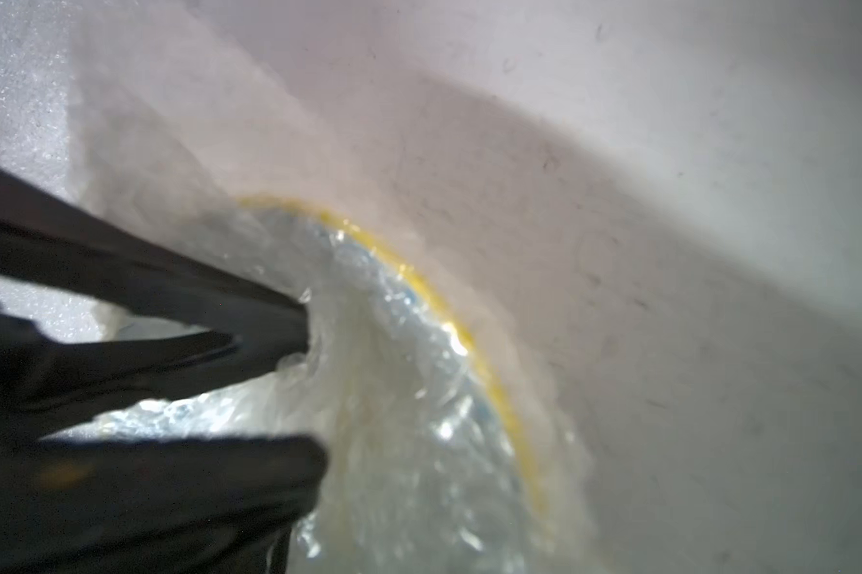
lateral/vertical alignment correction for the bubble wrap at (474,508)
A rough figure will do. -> right: 0.02 m / down: 0.00 m
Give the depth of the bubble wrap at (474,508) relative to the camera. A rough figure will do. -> around 0.09 m
